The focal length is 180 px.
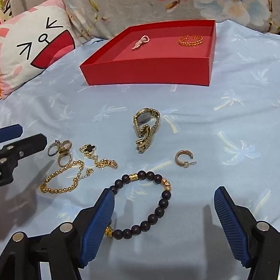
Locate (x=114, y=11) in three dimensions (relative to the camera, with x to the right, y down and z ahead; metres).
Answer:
(-0.107, -0.456, 0.514)

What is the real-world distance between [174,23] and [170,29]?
0.02 meters

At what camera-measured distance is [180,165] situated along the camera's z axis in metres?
0.17

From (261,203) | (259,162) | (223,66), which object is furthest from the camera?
(223,66)

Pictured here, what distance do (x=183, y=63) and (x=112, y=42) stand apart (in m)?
0.24

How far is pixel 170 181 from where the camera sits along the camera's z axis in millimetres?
156

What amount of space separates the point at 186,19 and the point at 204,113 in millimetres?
436

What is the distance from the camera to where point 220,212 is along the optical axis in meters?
0.10

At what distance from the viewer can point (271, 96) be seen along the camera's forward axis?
20.9 cm

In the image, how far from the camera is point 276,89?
220mm

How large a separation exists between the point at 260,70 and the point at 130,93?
23.8cm

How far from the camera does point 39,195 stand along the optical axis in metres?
0.18

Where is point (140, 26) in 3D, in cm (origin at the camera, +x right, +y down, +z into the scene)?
(-0.8, -31.8, 43.2)

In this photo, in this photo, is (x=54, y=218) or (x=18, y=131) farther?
(x=18, y=131)

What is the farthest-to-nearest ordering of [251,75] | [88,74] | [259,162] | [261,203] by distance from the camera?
[88,74] → [251,75] → [259,162] → [261,203]

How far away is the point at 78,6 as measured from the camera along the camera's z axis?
0.54 metres

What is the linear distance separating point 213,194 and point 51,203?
0.16 metres

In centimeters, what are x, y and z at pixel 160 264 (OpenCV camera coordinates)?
(1.2, 9.0, 10.8)

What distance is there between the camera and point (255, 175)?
0.448 ft

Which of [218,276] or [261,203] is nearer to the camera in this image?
[218,276]

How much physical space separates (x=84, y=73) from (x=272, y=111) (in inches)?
13.01

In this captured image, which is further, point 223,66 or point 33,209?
point 223,66

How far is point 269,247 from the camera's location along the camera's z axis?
4.9 centimetres
